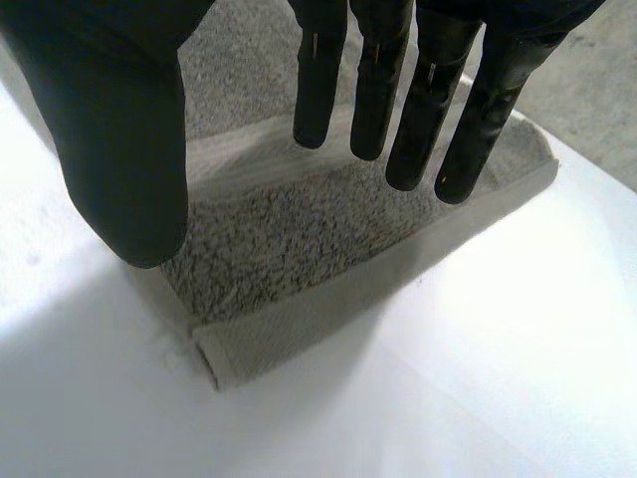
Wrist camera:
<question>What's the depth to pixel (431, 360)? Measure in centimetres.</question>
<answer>approximately 21.8 cm</answer>
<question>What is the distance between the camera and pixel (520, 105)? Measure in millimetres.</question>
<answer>approximately 563 mm</answer>
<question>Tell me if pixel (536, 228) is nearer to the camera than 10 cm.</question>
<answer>no</answer>
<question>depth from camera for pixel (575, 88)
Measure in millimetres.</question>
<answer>approximately 525 mm</answer>
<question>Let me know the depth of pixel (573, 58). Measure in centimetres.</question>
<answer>approximately 51.1 cm</answer>
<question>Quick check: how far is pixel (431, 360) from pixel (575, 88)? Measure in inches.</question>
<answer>approximately 19.7 in</answer>
